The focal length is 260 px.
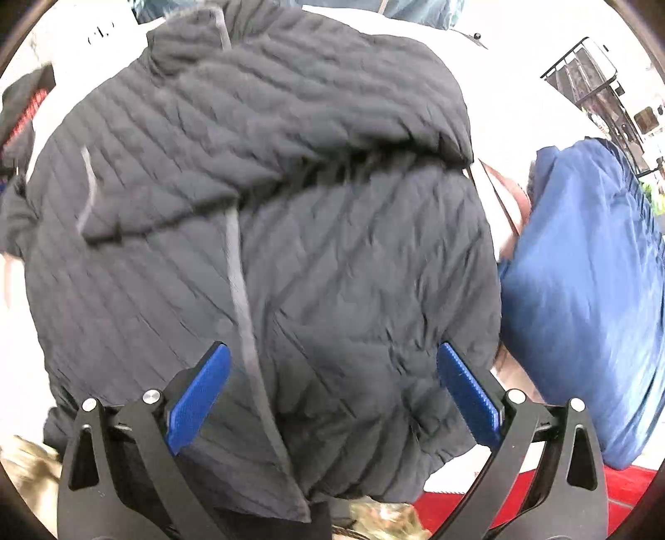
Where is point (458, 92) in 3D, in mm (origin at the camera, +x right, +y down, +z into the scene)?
(115, -160, 160)

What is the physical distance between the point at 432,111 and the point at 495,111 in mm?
229

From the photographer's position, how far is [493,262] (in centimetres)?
16.0

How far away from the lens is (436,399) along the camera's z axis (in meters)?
0.164

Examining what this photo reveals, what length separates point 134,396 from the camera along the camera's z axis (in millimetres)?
142

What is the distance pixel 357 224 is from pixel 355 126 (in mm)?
72

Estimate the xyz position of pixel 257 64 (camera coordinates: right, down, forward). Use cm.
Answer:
(-6.0, -17.7, 15.6)

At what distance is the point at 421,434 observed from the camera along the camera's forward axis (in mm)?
164

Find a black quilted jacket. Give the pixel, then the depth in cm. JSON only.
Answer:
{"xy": [290, 207], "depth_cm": 17.9}

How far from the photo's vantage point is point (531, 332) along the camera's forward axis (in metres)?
0.146

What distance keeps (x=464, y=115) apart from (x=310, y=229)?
164 millimetres

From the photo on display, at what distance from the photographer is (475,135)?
24.1 cm

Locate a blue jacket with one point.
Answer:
(582, 290)

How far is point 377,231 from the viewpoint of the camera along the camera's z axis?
0.170 m

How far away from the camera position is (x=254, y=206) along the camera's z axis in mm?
182

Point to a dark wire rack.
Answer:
[589, 79]

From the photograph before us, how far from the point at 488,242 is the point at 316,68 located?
0.625ft
